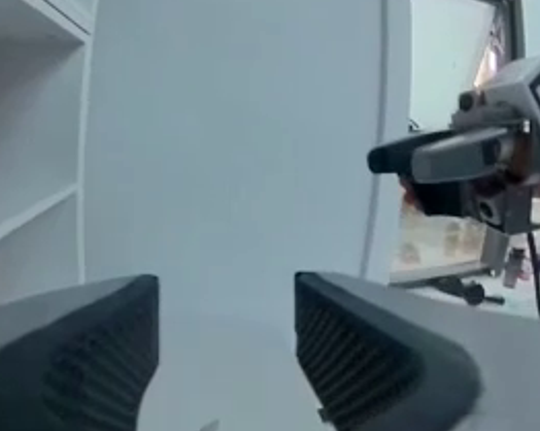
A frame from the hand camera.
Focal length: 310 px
Query: I'm checking: point (505, 95) further than 44 cm from the camera?
Result: No
Query: how much farther is point (491, 58) compared to point (203, 64)
Roughly is fine.
Result: 67 cm
Query: Depth ordering question: point (203, 176) in front of point (77, 19) relative to the camera?
Result: No
Query: Estimate depth: point (223, 149). Roughly is fine.
Result: 80 cm
Query: Report the depth value at point (396, 83). Roughly is fine.
Result: 87 cm
Query: Checking: how far is point (396, 83) from point (203, 64)? Roughly is fine.
Result: 59 cm
Query: I want to know how far point (77, 19) is from point (505, 95). Roughly is fine.
Result: 54 cm
